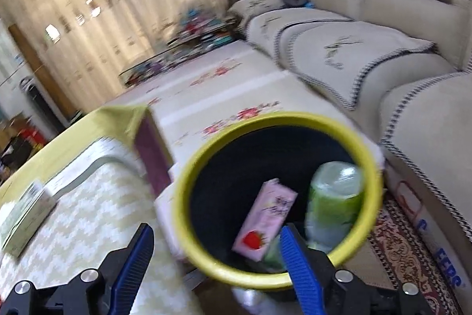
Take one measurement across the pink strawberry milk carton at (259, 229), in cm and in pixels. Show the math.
Real size ≈ 13.1 cm
Edges: (246, 257), (282, 185)
Size in the image = √((282 − 246)² + (257 − 185)²) = 80 px
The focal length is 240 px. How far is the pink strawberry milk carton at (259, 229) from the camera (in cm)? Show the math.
Distance = focal length × real size / size in the image = 240 × 13.1 / 80 = 39.3 cm
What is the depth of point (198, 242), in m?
0.26
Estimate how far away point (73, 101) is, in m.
2.67
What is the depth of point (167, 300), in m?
0.19
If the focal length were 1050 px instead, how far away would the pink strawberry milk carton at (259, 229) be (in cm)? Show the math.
Distance = focal length × real size / size in the image = 1050 × 13.1 / 80 = 171.9 cm
